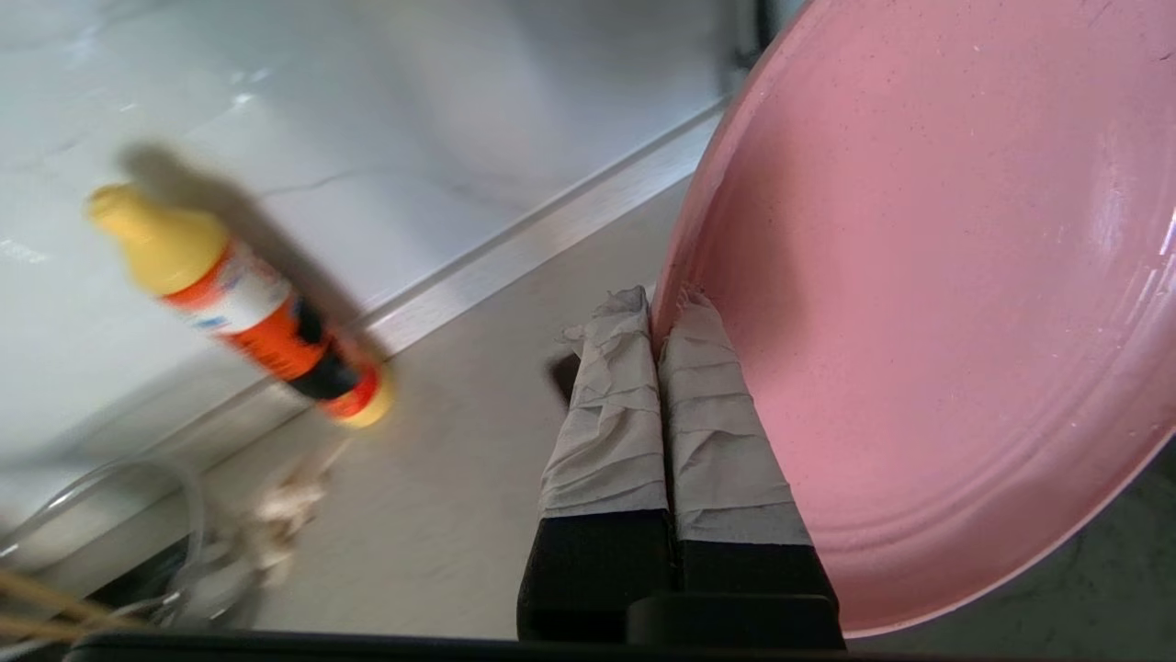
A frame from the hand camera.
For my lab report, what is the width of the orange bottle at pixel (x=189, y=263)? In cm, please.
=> 5.5 cm
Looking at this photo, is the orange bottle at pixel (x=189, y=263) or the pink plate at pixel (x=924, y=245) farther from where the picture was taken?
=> the orange bottle
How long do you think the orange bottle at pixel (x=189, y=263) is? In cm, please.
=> 25.4 cm
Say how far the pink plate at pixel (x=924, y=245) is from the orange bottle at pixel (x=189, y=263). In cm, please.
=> 37.0 cm
